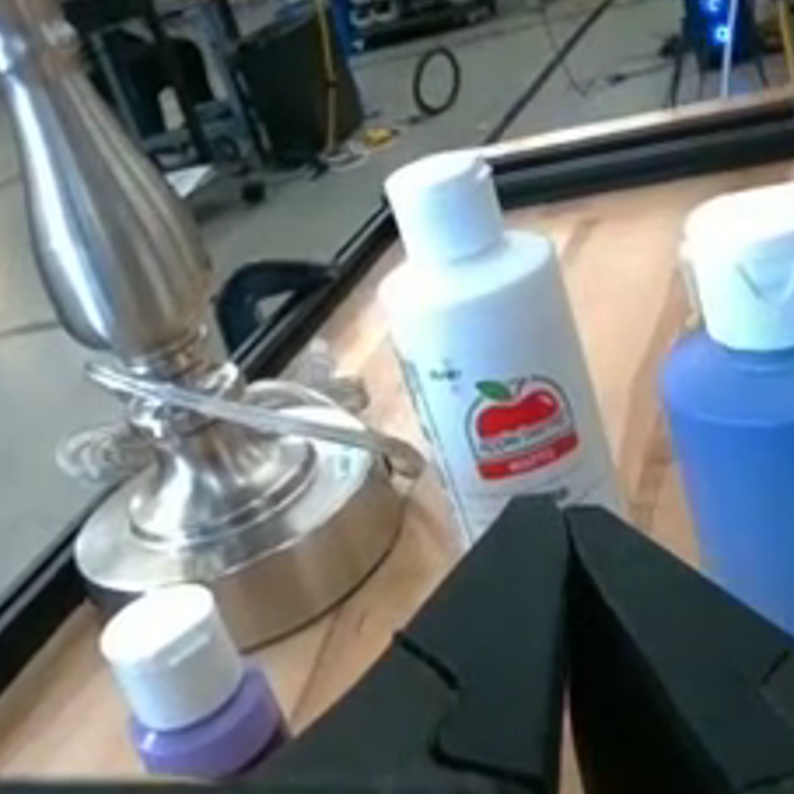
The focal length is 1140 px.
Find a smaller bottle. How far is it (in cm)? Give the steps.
Pixel: (194, 690)
Endpoints: (131, 714), (244, 657)
Apparent span = √((244 − 131)² + (714 − 657)²) = 127 px
True span ≈ 3.3 cm
Distance from the camera = focal length × true span / apparent span = 1140 × 3.3 / 127 = 29.6 cm
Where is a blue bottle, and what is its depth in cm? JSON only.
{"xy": [792, 386], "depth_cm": 21.1}
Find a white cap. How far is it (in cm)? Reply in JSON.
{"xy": [764, 236], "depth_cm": 20.8}
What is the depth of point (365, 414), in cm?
55.6
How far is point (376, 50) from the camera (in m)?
4.611
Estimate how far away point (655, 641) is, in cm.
7.7
